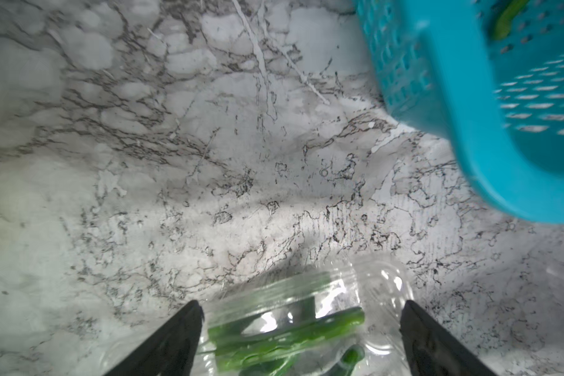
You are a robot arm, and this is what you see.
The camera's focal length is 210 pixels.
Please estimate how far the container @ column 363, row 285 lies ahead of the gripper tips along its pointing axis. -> 58mm
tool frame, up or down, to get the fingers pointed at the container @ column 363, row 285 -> down
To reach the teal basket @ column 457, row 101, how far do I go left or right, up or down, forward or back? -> 41mm right, 83mm up, 6mm back
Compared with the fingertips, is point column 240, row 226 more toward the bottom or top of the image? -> top
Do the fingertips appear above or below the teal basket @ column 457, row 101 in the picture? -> below
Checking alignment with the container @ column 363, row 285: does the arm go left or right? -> right
